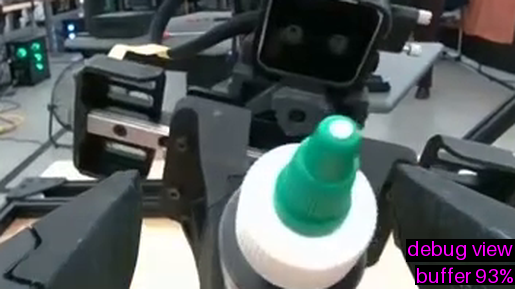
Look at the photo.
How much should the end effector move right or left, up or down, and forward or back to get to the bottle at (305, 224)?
Right 0.008 m / down 0.003 m / back 0.014 m
